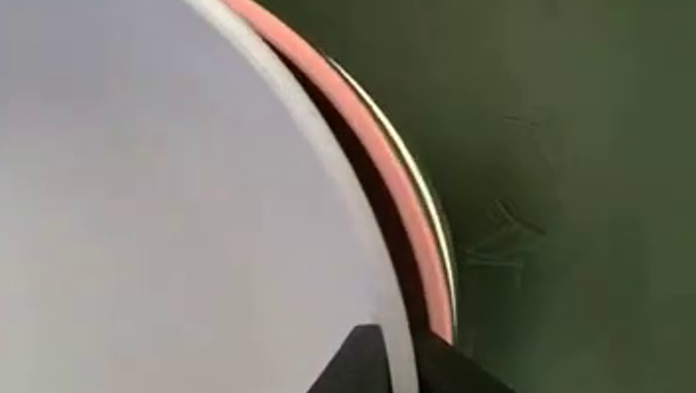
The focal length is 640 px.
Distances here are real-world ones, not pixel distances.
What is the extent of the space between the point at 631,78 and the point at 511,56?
0.136 feet

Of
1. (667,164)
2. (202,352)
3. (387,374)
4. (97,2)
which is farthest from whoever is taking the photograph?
(667,164)

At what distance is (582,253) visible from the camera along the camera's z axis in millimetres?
230

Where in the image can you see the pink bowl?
[418, 259]

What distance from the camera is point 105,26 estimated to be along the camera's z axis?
109 mm

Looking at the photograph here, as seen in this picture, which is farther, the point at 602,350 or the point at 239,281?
the point at 602,350

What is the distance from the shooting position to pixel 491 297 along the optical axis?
0.777 ft

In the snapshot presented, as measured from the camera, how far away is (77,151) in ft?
0.415

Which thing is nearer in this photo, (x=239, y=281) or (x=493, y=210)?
(x=239, y=281)

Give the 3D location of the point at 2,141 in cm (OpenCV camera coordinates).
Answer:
(-7.0, -1.1, 12.8)

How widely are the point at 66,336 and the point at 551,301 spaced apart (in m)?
0.168

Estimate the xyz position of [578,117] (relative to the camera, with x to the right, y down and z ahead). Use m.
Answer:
(0.081, -0.027, 0.231)

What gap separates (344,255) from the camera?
110 millimetres

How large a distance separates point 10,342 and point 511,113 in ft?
0.582

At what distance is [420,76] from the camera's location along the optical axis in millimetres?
241

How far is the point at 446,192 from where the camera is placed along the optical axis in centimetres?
23.9

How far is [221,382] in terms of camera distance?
126 millimetres

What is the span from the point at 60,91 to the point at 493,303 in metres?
0.170
